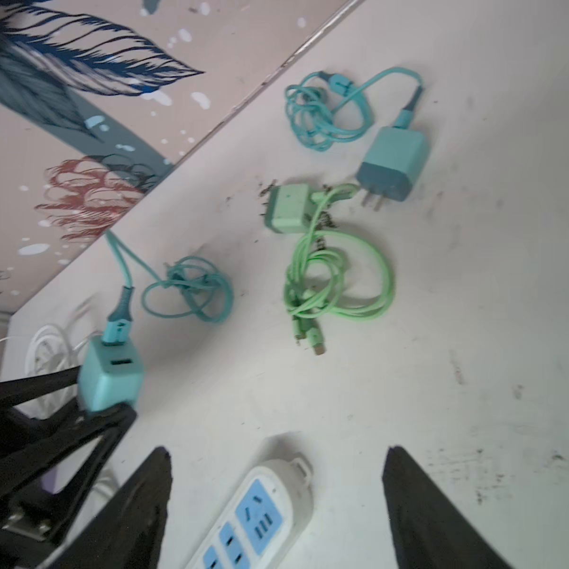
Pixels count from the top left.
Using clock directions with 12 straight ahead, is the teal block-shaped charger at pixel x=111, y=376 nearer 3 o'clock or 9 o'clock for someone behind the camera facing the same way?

9 o'clock

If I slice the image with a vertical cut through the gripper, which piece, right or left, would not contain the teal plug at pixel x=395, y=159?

left

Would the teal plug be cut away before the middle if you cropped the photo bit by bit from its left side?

no

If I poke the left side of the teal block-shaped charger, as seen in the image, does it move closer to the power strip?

yes

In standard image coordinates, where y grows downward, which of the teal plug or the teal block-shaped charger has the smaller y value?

the teal plug

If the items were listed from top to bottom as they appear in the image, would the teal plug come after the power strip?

no

